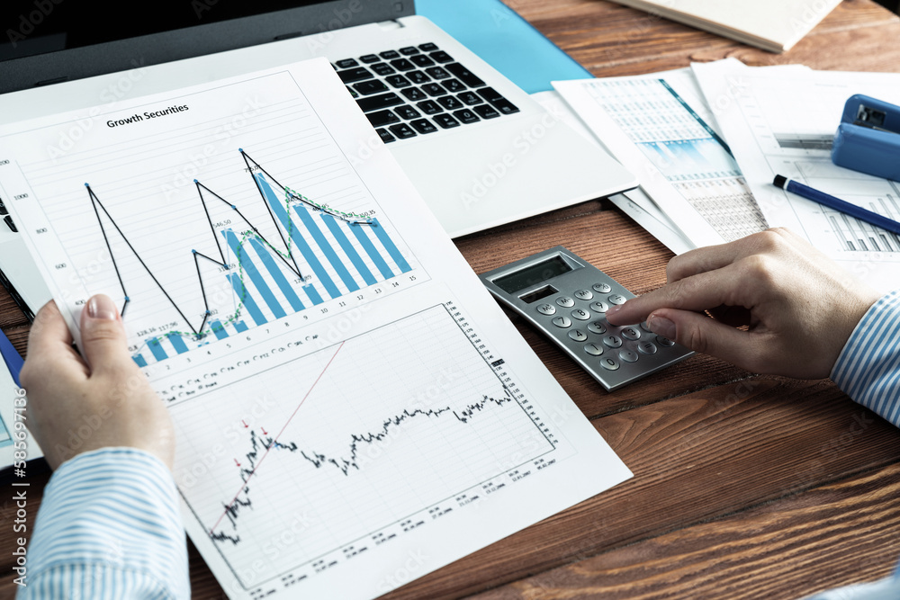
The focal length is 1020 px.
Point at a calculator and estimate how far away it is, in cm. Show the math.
Pixel: (581, 316)
Opposite edges: (506, 265), (662, 368)
Apparent size = sqrt((662 - 506)^2 + (368 - 265)^2) = 187 px
Real size: about 9.5 cm
Distance = focal length * real size / apparent size = 1020 * 9.5 / 187 = 51.8 cm
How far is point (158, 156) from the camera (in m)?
0.482
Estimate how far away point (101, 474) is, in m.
0.404
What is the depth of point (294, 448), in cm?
43.7
